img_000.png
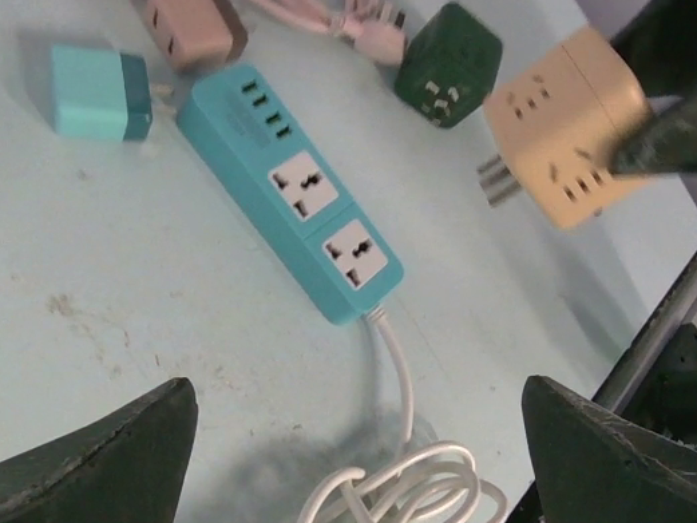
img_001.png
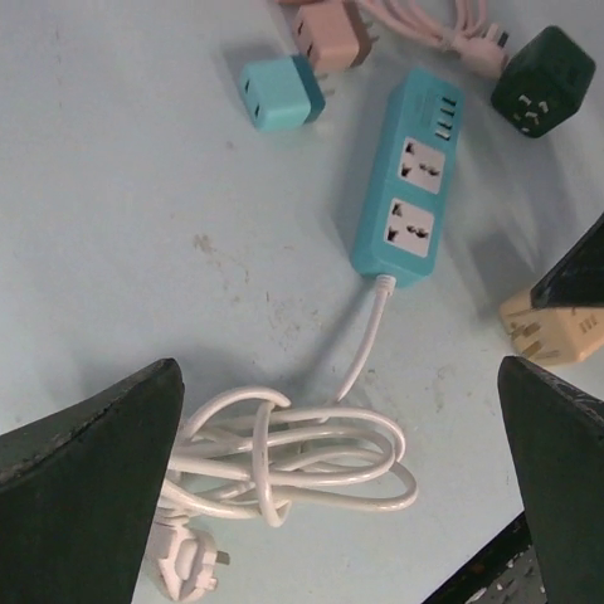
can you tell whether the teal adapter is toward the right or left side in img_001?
right
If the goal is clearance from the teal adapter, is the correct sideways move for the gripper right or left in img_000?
right
